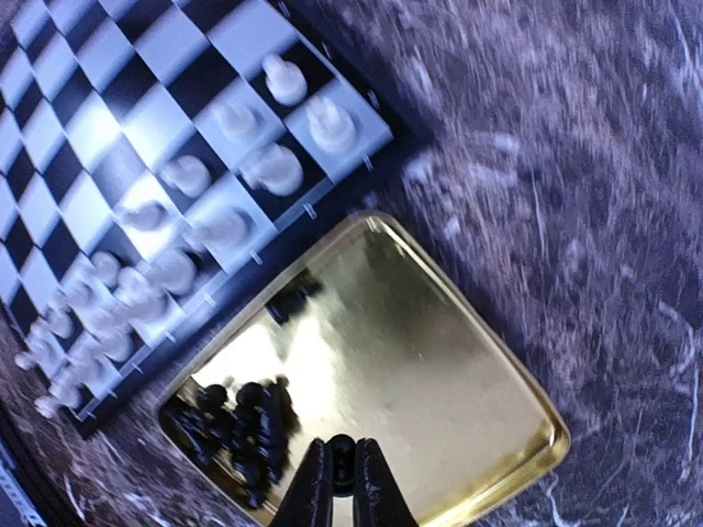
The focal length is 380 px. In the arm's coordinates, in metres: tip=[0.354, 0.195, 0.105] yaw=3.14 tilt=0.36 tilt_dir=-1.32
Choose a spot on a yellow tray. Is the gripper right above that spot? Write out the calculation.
Yellow tray: at (389, 359)
Going straight down, the gripper lands at: (342, 455)
Offset right in the image ≈ 0.014 m
Offset up in the image ≈ -0.003 m
Image right, in the arm's axes = (cos(yaw), sin(yaw)) = (cos(3.14), sin(3.14)) = (-1.000, 0.002)
Image up, in the arm's axes = (-sin(yaw), cos(yaw)) = (-0.002, -1.000)
Move = offset right × image right + offset up × image up = 0.014 × (-1.000, 0.002) + (-0.003) × (-0.002, -1.000) = (-0.014, 0.003) m
Goal = tip + move = (0.354, 0.195) + (-0.014, 0.003) = (0.340, 0.198) m
Distance to move = √((-0.014)² + 0.003²) = 0.014 m
Lined up (within 0.02 m)? 0.014 < 0.02, so yes
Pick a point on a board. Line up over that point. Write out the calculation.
Board: at (115, 87)
Going straight down, the gripper lands at: (342, 455)
Offset right in the image ≈ -0.126 m
Offset up in the image ≈ 0.140 m
Image right, in the arm's axes = (cos(yaw), sin(yaw)) = (cos(3.14), sin(3.14)) = (-1.000, 0.002)
Image up, in the arm's axes = (-sin(yaw), cos(yaw)) = (-0.002, -1.000)
Move = offset right × image right + offset up × image up = -0.126 × (-1.000, 0.002) + 0.140 × (-0.002, -1.000) = (0.126, -0.140) m
Goal = tip + move = (0.354, 0.195) + (0.126, -0.140) = (0.480, 0.055) m
Distance to move = √(0.126² + (-0.140)²) = 0.188 m
Lined up before the move (within 0.02 m)? 0.188 ≥ 0.02, so no
